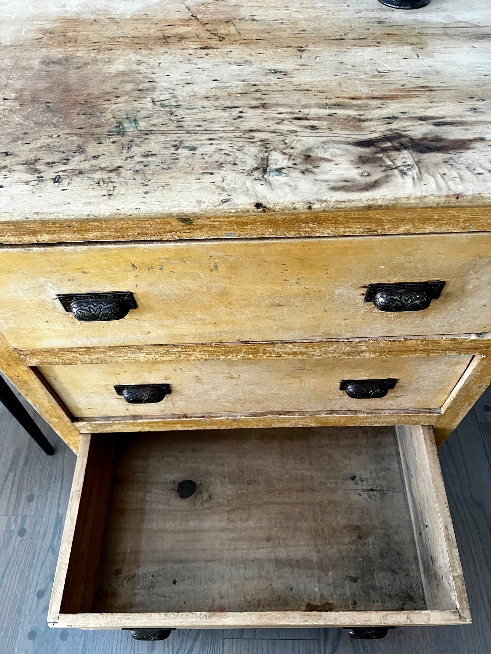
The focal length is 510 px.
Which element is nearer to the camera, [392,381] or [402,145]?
[402,145]

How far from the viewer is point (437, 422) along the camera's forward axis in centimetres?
91

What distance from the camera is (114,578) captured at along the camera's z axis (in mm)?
930

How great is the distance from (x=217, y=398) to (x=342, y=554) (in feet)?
1.30

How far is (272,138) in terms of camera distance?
1.91 ft

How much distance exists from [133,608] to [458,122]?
0.93 m

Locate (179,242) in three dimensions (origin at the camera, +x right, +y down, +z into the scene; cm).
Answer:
(-7, -10, 57)

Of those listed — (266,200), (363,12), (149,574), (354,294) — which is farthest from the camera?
(149,574)

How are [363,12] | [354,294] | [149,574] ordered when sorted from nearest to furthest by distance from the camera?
[354,294] → [363,12] → [149,574]

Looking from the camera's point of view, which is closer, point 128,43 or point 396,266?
point 396,266

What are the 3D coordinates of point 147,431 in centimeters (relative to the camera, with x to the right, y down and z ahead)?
(-20, 21, 102)

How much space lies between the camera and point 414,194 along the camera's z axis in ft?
1.71

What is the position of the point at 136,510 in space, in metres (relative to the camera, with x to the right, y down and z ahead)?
(-0.22, 0.37, 1.00)

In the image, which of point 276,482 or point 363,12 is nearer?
point 363,12

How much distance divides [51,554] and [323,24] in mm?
1107

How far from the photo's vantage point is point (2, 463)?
1194 mm

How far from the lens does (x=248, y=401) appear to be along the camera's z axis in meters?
0.86

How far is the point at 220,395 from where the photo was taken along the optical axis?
842 mm

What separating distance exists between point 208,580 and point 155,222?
70cm

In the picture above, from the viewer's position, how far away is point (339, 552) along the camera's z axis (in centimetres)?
95

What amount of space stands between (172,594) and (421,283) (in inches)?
27.9

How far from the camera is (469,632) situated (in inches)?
38.2

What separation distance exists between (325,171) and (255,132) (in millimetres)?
104
